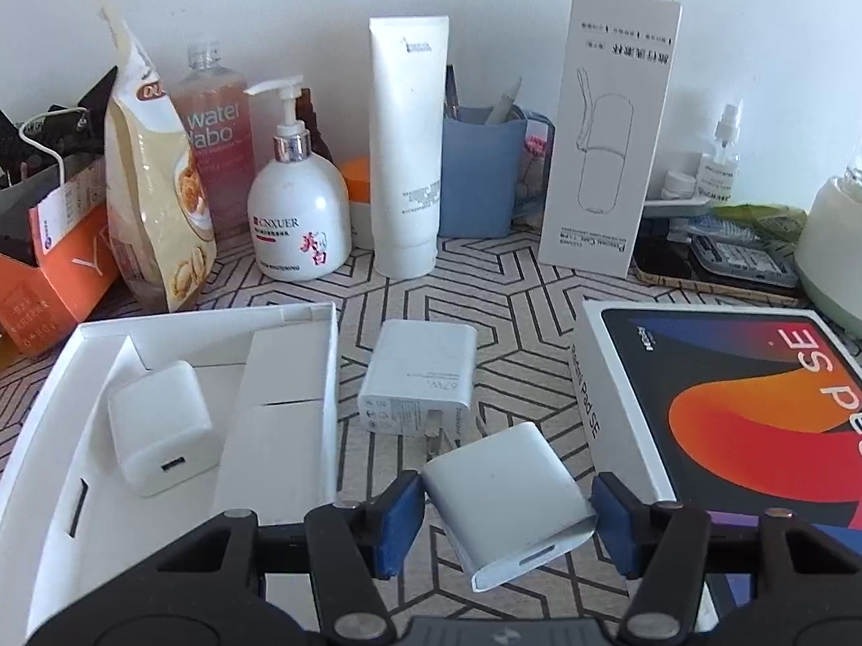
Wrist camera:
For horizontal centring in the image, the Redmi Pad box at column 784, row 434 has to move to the left.
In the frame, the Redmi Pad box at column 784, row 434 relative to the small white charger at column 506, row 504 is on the right.
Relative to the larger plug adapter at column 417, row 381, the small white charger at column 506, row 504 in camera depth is closer.
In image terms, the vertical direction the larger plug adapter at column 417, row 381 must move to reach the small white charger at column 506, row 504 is down.
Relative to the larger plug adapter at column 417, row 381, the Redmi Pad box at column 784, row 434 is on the right in the image.
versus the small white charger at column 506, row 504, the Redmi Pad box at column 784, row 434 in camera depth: farther
